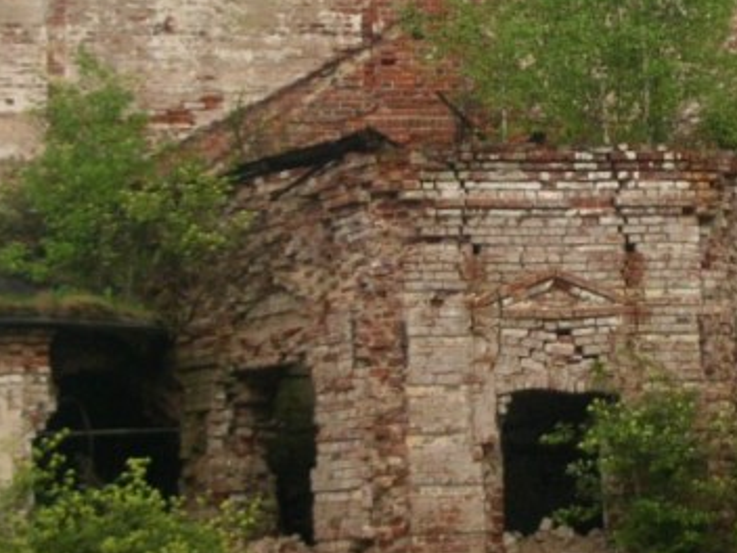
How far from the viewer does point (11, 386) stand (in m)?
17.9

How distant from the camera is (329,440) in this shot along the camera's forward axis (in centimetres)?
1760

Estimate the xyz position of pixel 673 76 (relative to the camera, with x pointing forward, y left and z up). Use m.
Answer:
(19.71, -2.45, 1.61)

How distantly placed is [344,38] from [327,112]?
746mm

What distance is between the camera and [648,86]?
1975 cm

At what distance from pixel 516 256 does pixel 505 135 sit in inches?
148

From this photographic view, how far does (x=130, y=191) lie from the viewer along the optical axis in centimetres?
1936

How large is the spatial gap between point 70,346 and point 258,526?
1968 millimetres

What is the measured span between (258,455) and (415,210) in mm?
2579

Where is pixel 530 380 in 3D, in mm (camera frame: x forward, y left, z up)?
(17339, -1139, -726)

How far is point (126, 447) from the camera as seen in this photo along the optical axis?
20197 millimetres

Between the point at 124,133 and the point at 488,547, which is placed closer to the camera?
the point at 488,547

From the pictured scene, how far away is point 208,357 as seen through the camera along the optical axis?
62.5 ft

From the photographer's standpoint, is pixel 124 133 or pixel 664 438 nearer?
pixel 664 438

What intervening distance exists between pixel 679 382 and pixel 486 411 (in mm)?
1402

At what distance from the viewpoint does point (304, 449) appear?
19.4m

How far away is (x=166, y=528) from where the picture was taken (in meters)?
17.1

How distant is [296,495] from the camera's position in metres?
19.5

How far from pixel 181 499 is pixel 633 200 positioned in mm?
4063

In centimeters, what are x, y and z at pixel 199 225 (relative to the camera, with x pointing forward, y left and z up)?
(1911, 130, 40)
